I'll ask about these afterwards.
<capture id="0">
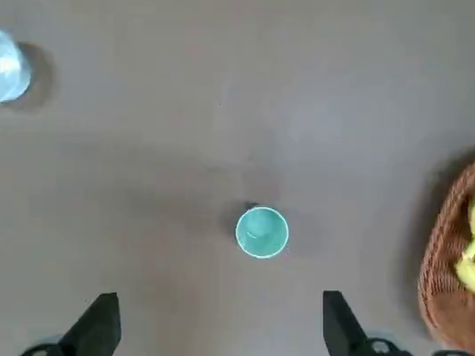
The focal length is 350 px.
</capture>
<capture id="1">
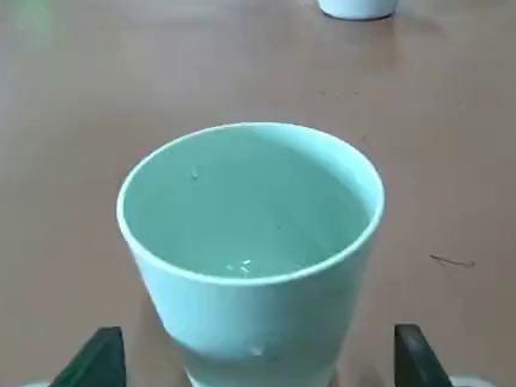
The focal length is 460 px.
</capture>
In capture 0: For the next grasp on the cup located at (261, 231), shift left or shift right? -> right
